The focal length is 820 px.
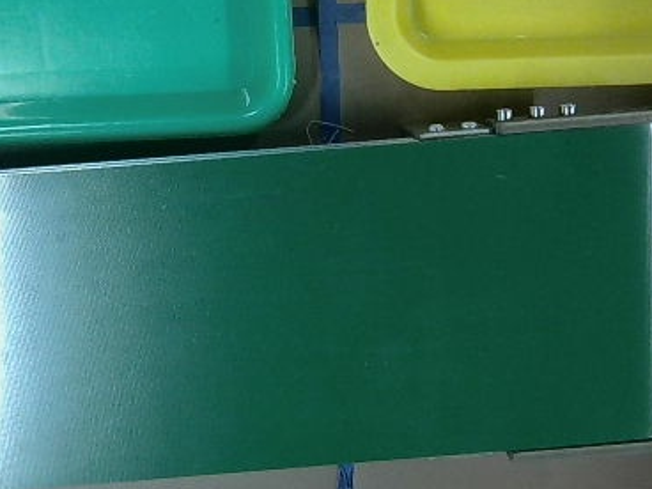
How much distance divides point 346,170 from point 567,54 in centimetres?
12.8

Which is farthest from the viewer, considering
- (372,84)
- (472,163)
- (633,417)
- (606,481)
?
(606,481)

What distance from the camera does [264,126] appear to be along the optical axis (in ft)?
1.323

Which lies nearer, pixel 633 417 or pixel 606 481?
pixel 633 417

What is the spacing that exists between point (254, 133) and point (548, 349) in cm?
17.4

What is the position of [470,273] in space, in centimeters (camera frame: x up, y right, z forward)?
(-1.3, 6.5, 37.3)

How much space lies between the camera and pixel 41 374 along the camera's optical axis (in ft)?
1.252

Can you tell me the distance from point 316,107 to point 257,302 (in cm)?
11.1

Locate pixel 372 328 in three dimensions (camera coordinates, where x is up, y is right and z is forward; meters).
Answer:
(-0.038, 0.021, 0.378)

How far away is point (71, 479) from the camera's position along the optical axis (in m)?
0.391

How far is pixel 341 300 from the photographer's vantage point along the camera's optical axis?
1.231 ft

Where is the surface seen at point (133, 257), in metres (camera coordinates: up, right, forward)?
(-0.006, -0.086, 0.371)

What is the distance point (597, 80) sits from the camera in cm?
39.2

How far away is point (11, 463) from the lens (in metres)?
0.390

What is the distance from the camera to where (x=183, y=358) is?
0.381m

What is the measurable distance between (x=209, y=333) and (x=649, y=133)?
216 millimetres

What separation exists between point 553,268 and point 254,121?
157 mm

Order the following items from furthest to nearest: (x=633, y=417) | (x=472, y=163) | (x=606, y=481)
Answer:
(x=606, y=481) > (x=633, y=417) > (x=472, y=163)

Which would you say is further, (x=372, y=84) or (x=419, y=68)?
(x=372, y=84)

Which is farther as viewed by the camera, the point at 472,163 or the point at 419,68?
the point at 419,68

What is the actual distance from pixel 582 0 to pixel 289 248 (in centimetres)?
19.5

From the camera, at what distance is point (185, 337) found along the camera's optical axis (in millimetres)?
379

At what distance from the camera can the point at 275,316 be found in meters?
0.377
